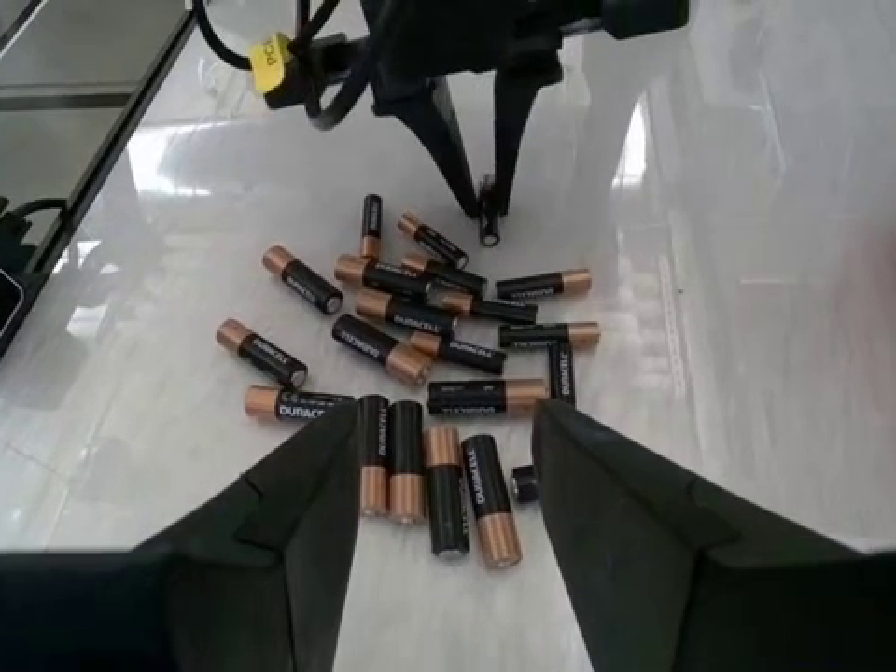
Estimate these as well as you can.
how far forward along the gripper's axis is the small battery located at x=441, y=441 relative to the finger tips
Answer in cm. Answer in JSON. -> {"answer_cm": 11.3}
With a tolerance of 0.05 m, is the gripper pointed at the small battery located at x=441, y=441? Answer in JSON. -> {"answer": false}
